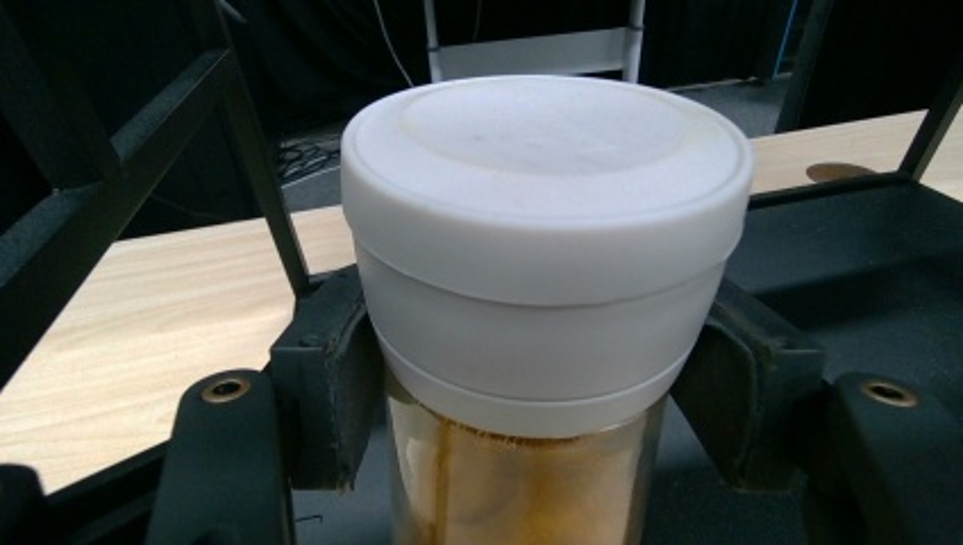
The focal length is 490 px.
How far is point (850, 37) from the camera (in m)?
1.268
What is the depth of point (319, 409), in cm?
7.1
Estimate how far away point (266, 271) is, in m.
0.313
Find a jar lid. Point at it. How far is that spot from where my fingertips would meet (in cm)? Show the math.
Where the fingertips would meet: at (523, 305), depth ≈ 11.4 cm
Jar lid: at (546, 189), depth ≈ 5.4 cm
Ahead = object depth - fingertip depth = 5.4 - 11.4 = -6.0 cm
Right of the fingertips ≈ -0.2 cm
Down from the fingertips ≈ -1.7 cm
Distance = sqrt(ahead^2 + right^2 + down^2) = sqrt((-6.0)^2 + (-0.2)^2 + (-1.7)^2) = 6.2 cm
